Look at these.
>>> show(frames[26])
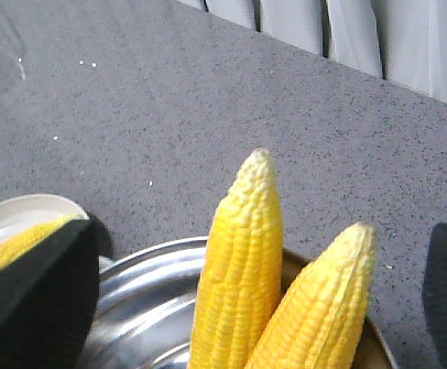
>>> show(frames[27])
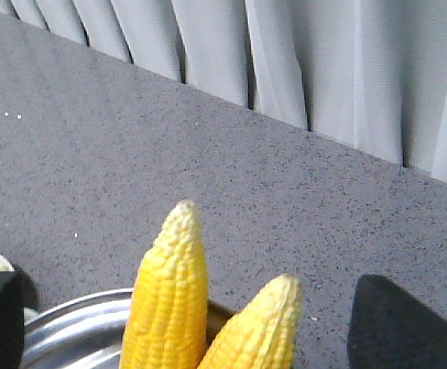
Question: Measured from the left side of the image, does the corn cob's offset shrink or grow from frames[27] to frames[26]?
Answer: grow

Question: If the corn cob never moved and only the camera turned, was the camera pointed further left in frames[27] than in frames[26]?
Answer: no

